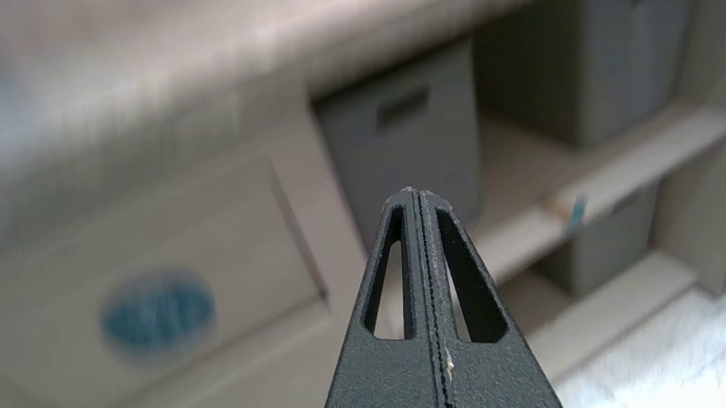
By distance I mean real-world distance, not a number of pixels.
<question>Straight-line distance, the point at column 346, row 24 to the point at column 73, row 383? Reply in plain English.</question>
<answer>Straight-line distance, the point at column 346, row 24 to the point at column 73, row 383: 14.2 inches.</answer>
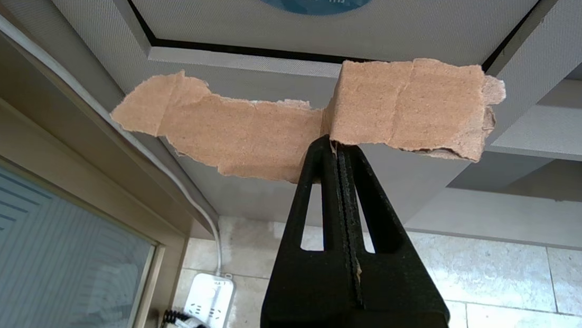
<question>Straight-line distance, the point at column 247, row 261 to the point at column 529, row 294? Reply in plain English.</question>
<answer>Straight-line distance, the point at column 247, row 261 to the point at column 529, row 294: 24.3 inches.</answer>
